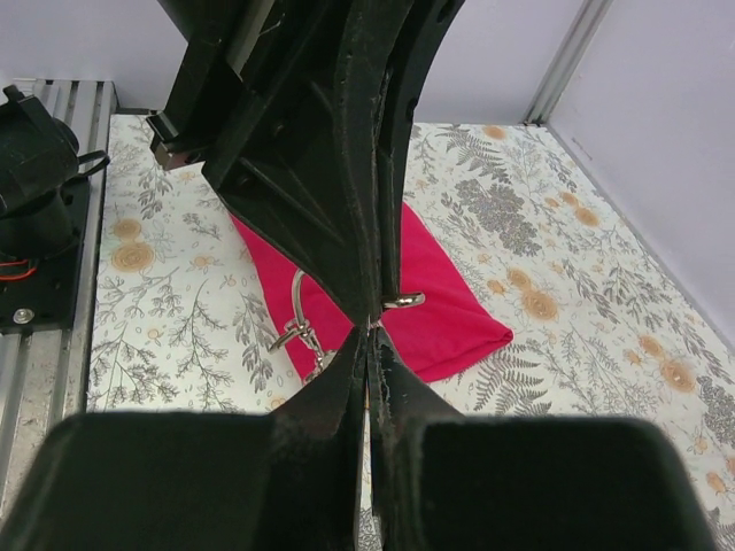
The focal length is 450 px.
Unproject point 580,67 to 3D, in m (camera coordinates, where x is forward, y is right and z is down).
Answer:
(0.769, 0.361, -0.369)

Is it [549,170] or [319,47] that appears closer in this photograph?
[319,47]

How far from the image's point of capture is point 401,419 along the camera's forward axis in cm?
7.5

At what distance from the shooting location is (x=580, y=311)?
538 millimetres

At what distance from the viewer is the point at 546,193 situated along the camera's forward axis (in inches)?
26.79

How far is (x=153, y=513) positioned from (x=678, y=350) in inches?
25.06

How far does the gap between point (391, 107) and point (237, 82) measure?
2.00 inches

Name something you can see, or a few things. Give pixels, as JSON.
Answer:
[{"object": "ring", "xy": [404, 301]}, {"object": "swivel clasp", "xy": [293, 334]}]

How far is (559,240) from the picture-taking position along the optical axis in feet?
2.02

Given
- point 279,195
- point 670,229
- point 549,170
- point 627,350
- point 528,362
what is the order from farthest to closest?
point 549,170, point 670,229, point 627,350, point 528,362, point 279,195

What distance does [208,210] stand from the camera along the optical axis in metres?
0.51

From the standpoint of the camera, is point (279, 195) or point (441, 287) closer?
point (279, 195)

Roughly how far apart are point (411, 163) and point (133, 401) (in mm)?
468

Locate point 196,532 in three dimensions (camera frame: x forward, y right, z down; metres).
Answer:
(0.029, -0.012, 0.017)

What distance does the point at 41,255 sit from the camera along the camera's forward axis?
0.41 m

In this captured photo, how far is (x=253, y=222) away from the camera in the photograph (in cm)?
17.3

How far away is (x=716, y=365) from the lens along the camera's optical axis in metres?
0.53

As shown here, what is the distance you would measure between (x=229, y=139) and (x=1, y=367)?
34.5 centimetres
